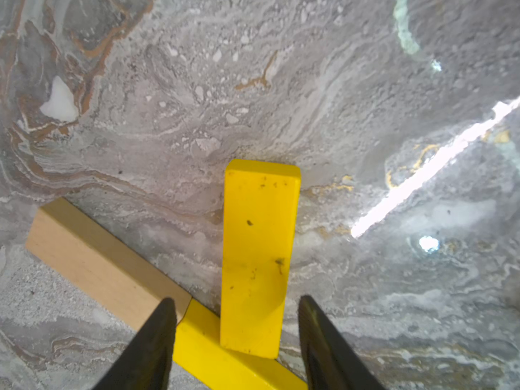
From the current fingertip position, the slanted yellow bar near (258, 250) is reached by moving 0.9 cm right, 1.4 cm up and 1.5 cm forward.
